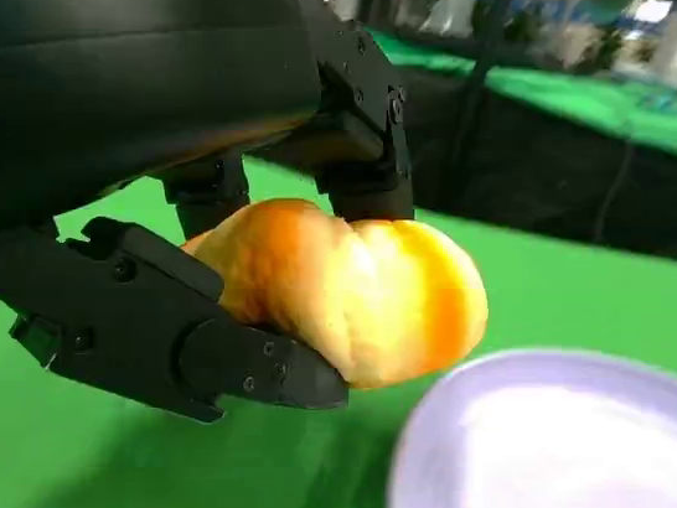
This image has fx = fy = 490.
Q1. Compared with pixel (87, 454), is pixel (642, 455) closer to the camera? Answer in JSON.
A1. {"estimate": false}

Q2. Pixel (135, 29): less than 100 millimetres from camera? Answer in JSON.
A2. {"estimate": true}

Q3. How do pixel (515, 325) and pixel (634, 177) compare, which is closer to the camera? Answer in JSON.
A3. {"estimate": "pixel (515, 325)"}

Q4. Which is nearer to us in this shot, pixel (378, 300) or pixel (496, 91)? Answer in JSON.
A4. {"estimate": "pixel (378, 300)"}

